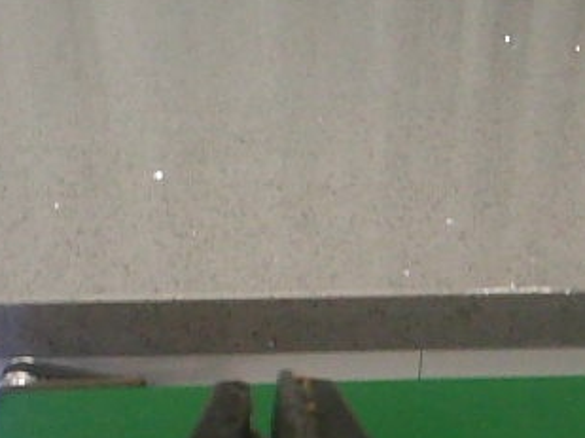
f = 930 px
Input: What's the range from the camera to the point at (216, 243) (cm)? Roughly is fine.
Output: 57 cm
Input: How much distance separates the camera from the point at (258, 217) (cm)? Roughly is fine.
Output: 60 cm
Input: How far does the camera sit from the point at (336, 264) (cm)? Roughly is fine.
Output: 55 cm
